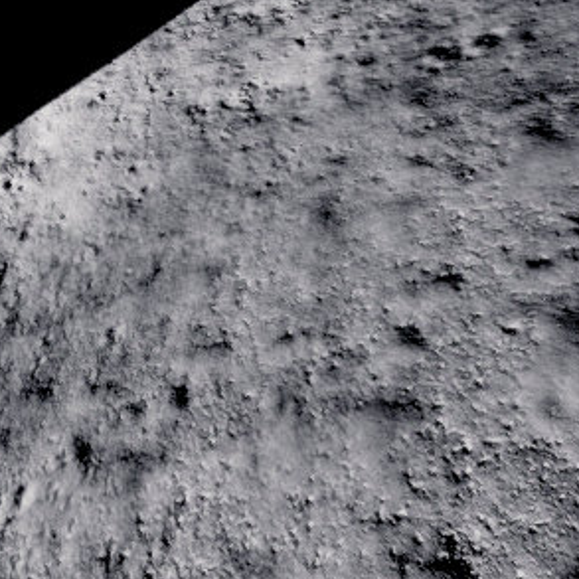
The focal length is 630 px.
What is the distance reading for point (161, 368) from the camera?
1143 centimetres

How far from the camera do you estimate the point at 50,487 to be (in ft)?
35.4

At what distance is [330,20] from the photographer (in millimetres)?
18609

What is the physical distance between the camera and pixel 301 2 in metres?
21.0

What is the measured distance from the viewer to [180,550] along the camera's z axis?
330 inches

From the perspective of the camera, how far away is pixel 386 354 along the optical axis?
8648 millimetres

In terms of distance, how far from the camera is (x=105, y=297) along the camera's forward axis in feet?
46.7

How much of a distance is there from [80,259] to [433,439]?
11.4 meters

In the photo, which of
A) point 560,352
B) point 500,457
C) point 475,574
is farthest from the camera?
point 560,352

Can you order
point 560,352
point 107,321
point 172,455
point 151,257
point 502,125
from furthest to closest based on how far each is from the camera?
point 151,257
point 107,321
point 502,125
point 172,455
point 560,352

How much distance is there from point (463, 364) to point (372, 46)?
1075 centimetres

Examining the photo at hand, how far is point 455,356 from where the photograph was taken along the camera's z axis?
791 cm

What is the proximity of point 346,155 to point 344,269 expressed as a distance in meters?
3.48

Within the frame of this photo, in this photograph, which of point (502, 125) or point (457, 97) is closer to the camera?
point (502, 125)

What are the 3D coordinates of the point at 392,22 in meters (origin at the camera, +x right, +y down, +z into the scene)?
(2.71, -6.83, 16.23)

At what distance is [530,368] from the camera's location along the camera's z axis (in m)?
7.12

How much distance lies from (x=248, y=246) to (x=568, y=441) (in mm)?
7772

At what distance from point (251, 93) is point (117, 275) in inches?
257

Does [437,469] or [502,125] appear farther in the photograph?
[502,125]

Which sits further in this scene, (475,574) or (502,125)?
(502,125)

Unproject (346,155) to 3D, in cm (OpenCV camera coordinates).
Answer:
(123, -273, 1296)

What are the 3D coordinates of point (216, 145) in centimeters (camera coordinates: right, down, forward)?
(-173, -364, 1659)

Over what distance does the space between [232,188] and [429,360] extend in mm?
7870
